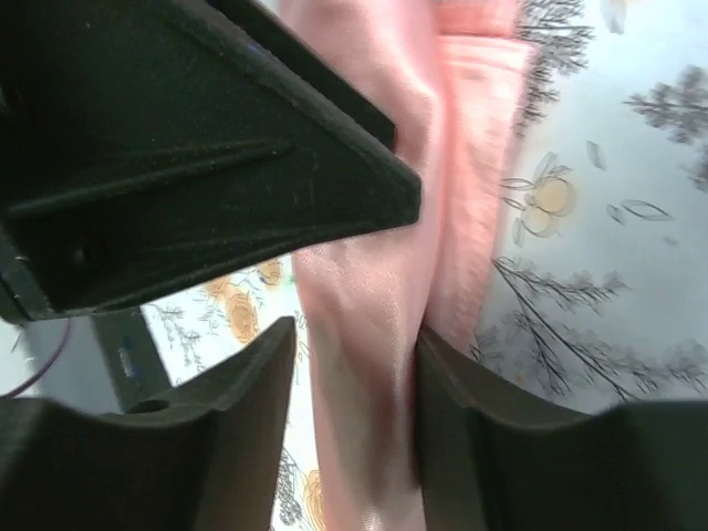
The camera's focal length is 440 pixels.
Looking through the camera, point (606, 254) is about 11 cm away.
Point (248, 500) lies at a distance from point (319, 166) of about 7 cm.
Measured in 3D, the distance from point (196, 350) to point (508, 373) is 21 cm.
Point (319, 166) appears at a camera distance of 9 cm.
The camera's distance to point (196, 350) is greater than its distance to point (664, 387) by 17 cm.
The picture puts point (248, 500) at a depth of 9 cm.
